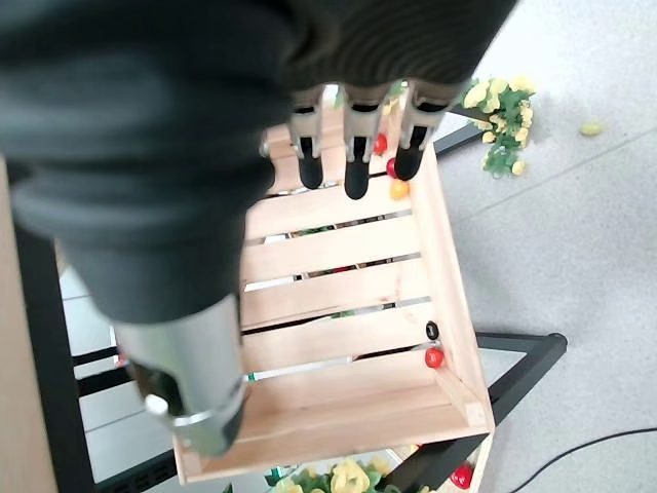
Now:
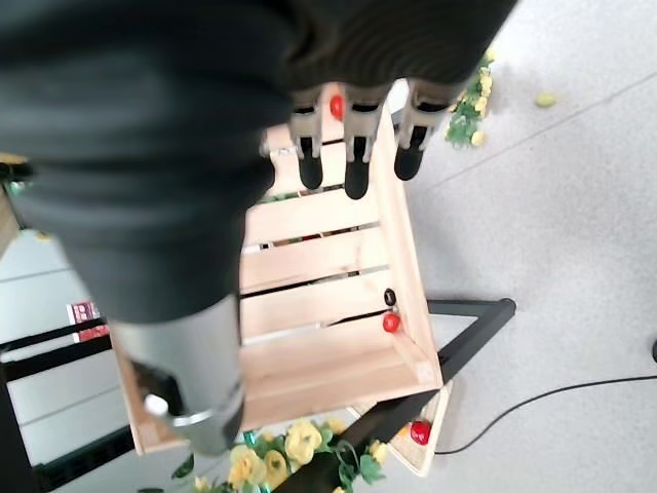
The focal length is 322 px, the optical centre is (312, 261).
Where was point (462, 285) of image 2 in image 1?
[505, 317]
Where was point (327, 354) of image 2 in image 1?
[367, 388]
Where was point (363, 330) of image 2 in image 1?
[404, 364]
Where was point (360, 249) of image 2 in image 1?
[400, 280]
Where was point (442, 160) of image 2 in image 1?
[481, 189]
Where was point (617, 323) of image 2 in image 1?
out of view
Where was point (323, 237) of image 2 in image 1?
[359, 269]
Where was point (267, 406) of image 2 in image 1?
[305, 440]
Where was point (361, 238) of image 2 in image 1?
[401, 269]
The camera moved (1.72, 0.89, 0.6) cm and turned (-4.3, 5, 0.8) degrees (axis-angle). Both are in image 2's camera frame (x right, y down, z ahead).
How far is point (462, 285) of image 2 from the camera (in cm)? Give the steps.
In image 1: (505, 317)
Lens distortion: small
Corrected for the turn = (505, 317) rotated by (4.3, -5, -0.8) degrees = (468, 288)
Disparity in x = 468 - 462 = 6 px, too small to triangulate
Estimated depth: about 88.1 cm
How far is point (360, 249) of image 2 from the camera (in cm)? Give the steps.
In image 1: (400, 280)
Lens distortion: small
Corrected for the turn = (400, 280) rotated by (4.3, -5, -0.8) degrees = (370, 255)
Disparity in x = 370 - 360 = 10 px
Pixels from centre = 370 - 312 = 58 px
Depth = (focal length * move right - pixels from centre * move ahead) / disparity = (322 * 1.72 - 58 * 0.6) / 10 = (553.84 - 34.8) / 10 = 519.04 / 10 = 51.9 cm
